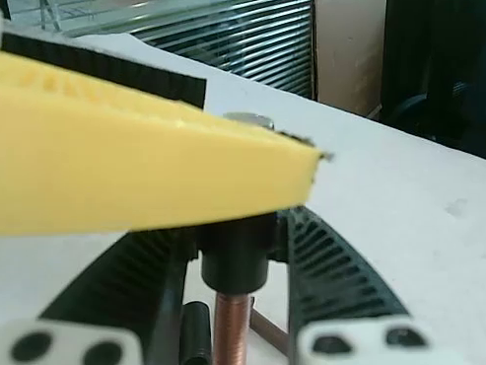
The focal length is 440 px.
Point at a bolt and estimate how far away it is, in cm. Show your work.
Pixel: (233, 328)
Edges: (214, 330), (247, 331)
Size in pixels = √((247 − 214)² + (331 − 330)²) = 33 px
Physical size ≈ 1.0 cm
Depth = focal length × physical size / size in pixels = 440 × 1.0 / 33 = 13.3 cm
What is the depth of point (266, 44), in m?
1.73
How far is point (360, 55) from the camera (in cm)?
213.9
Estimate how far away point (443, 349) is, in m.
0.07
